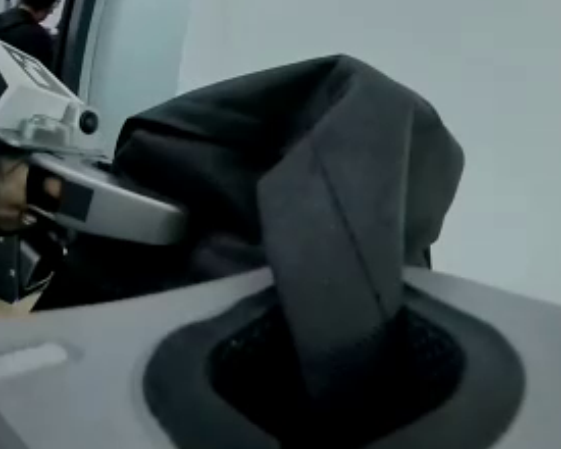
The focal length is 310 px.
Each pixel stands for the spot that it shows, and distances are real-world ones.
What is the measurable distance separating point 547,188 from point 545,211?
0.05m

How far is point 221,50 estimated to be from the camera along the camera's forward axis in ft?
2.11

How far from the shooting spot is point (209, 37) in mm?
641

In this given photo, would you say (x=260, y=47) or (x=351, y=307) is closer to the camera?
(x=351, y=307)

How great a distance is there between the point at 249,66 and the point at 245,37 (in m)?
0.07

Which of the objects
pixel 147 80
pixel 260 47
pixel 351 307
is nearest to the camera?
pixel 351 307

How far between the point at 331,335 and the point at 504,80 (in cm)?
62.3

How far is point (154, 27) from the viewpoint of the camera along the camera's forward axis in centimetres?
107.2

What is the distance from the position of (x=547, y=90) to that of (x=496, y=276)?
1.293ft

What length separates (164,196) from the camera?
16.1 cm

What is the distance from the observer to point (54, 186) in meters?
0.16

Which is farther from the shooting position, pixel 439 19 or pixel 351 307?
pixel 439 19

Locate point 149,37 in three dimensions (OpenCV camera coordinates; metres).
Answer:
(-0.576, -0.722, 1.091)

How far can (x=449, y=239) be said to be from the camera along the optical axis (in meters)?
0.58

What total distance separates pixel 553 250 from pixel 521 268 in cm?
7.9

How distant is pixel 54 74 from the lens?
48.63 inches

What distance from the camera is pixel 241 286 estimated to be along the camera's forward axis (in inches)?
3.83

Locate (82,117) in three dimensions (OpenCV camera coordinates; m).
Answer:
(-0.153, -0.069, 0.211)

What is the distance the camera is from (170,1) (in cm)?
101.0

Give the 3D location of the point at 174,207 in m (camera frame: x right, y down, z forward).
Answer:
(-0.057, -0.007, 0.168)

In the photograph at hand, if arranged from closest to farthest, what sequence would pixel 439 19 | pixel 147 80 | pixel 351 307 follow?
pixel 351 307 → pixel 439 19 → pixel 147 80

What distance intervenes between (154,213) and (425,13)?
61.2 cm

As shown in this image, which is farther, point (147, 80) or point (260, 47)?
point (147, 80)
